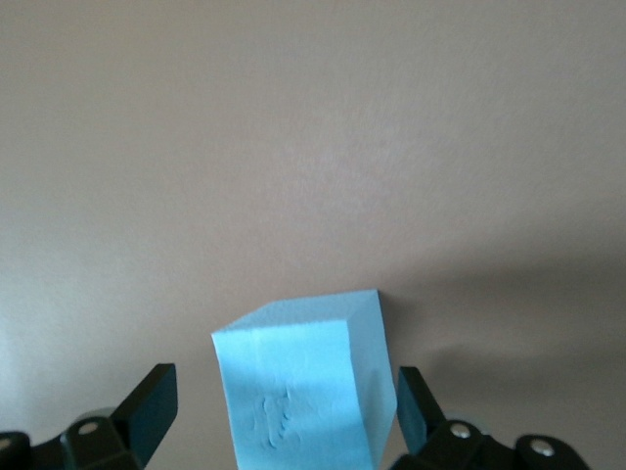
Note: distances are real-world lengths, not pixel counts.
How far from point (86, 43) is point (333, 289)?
235 millimetres

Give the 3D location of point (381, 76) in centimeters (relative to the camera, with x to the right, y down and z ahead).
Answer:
(3.3, -8.0, 18.8)

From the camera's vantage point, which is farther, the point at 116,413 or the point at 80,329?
the point at 80,329

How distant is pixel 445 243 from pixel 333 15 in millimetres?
130

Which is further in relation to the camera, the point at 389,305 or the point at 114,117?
the point at 114,117

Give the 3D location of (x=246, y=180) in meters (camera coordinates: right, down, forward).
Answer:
(-0.039, -0.032, 0.217)

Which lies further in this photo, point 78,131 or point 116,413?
point 78,131

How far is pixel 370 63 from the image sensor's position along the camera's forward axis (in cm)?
19.0

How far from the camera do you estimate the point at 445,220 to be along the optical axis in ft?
0.595

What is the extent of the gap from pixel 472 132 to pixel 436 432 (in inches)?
5.15

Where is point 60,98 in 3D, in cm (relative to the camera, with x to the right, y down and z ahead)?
(-18.1, -9.8, 26.6)

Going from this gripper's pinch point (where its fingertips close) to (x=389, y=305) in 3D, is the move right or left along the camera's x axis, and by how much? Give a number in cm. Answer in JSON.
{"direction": "right", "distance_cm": 4.9}

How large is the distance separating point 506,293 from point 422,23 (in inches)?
5.28

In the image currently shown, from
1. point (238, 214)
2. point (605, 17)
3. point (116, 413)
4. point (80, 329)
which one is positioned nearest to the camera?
point (116, 413)

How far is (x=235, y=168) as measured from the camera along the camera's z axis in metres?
0.219

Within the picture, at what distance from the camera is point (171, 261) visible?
0.239m

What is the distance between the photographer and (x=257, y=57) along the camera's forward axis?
0.211 m

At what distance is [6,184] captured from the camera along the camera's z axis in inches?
11.33

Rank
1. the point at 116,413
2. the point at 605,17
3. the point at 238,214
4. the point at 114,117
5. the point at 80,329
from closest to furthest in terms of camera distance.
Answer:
1. the point at 116,413
2. the point at 605,17
3. the point at 238,214
4. the point at 114,117
5. the point at 80,329

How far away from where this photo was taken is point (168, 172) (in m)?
0.236

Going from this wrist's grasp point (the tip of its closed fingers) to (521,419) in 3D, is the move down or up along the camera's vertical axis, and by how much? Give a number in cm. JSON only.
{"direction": "down", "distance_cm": 2.5}

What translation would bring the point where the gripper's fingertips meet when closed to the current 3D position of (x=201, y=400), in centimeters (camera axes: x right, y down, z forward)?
(-6.0, 4.3, 7.2)

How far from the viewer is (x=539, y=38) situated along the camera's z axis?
164 millimetres

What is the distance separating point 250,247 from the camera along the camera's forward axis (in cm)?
21.8

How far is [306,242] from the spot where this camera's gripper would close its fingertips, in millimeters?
71

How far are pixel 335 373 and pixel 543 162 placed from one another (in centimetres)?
12.8

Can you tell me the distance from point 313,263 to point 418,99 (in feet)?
0.323
